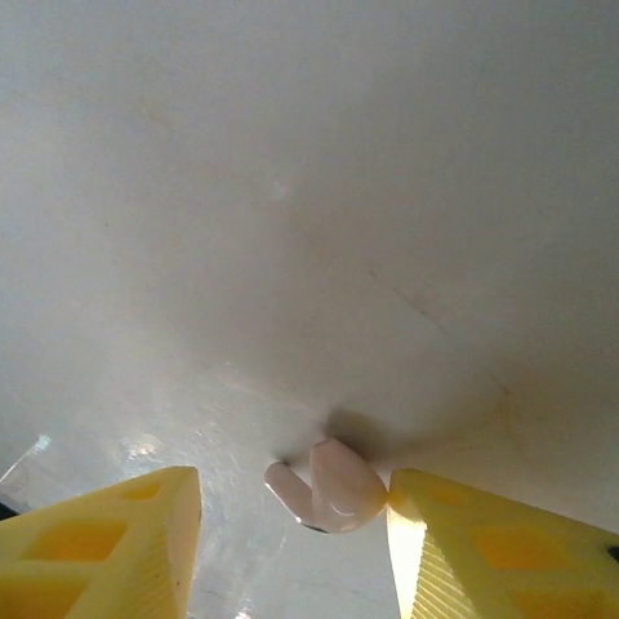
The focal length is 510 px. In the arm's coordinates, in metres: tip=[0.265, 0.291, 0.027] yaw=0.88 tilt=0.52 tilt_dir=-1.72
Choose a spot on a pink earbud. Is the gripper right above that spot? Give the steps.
Pink earbud: at (346, 495)
Spot straight below the gripper: (303, 475)
Gap right in the image: about 0.009 m
Gap up in the image: about 0.003 m
Image right, in the arm's axes = (cos(yaw), sin(yaw)) = (cos(0.88), sin(0.88)) = (0.637, 0.771)
Image up, in the arm's axes = (-sin(yaw), cos(yaw)) = (-0.771, 0.637)
Move = gap right * image right + gap up * image up = 0.009 * (0.637, 0.771) + 0.003 * (-0.771, 0.637) = (0.003, 0.009) m
New position = tip + move = (0.265, 0.291) + (0.003, 0.009) = (0.268, 0.300) m
Length of the move = sqrt(0.003^2 + 0.009^2) = 0.009 m
Lined up (within 0.02 m)? 0.009 < 0.02, so yes
